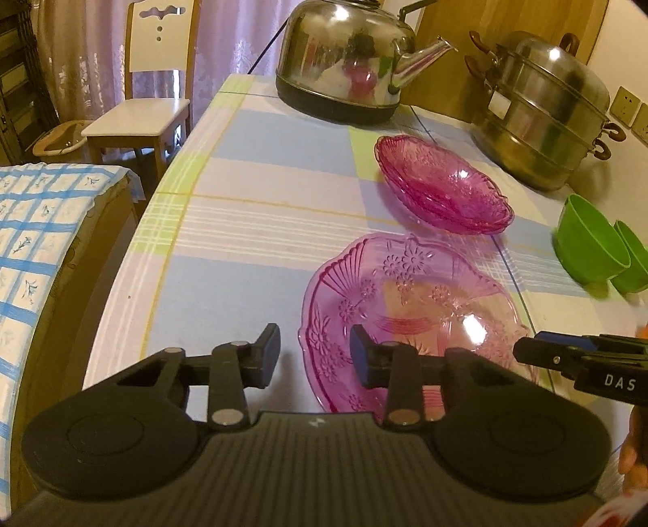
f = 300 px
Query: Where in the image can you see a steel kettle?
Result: (344, 60)
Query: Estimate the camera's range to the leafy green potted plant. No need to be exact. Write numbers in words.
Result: not visible
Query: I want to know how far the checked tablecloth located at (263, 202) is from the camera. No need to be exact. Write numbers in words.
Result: twenty-seven centimetres
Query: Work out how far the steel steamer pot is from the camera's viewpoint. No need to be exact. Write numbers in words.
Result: thirty-four centimetres
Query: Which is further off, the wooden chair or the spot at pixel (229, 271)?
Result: the wooden chair
